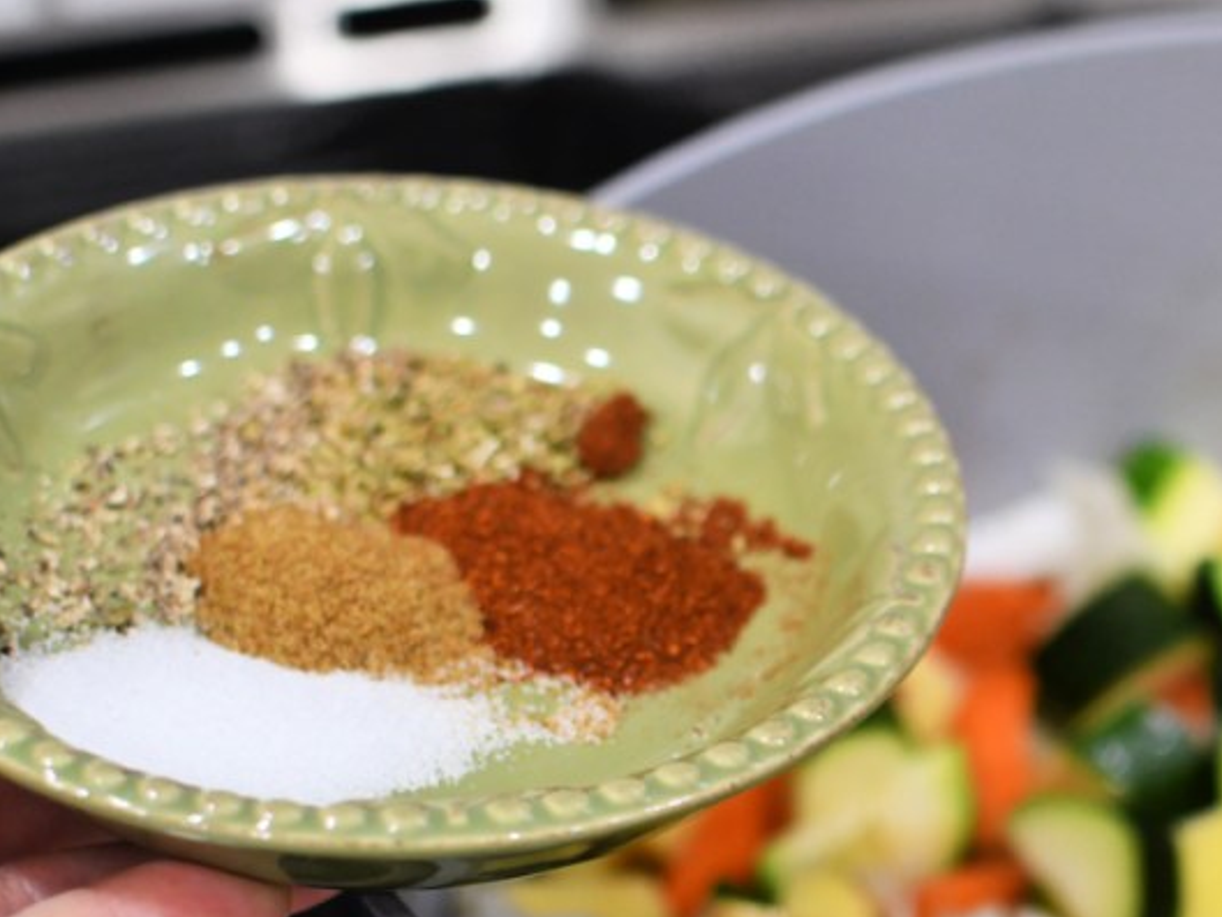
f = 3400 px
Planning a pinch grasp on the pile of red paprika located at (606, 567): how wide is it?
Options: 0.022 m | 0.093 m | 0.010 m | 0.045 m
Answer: 0.045 m
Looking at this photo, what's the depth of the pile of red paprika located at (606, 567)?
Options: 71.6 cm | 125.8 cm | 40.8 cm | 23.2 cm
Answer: 40.8 cm
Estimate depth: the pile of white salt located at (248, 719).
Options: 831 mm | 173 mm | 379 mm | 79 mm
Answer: 379 mm
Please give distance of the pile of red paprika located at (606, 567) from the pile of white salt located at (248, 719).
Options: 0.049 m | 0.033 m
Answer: 0.049 m
